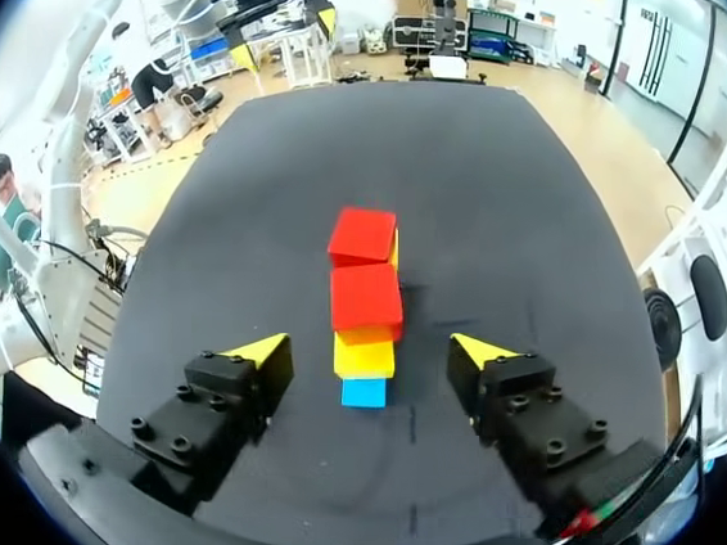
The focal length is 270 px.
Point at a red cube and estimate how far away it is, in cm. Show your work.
Position in the image: (364, 232)
Edges: (332, 235), (393, 242)
Size in pixels = sqrt((393 - 332)**2 + (242 - 235)**2) = 61 px
Physical size ~ 3.1 cm
Distance = focal length * physical size / size in pixels = 270 * 3.1 / 61 = 13.7 cm
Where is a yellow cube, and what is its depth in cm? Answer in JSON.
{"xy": [369, 360], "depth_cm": 12.6}
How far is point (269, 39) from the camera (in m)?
1.435
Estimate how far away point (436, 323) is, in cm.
22.4
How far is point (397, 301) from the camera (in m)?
0.114
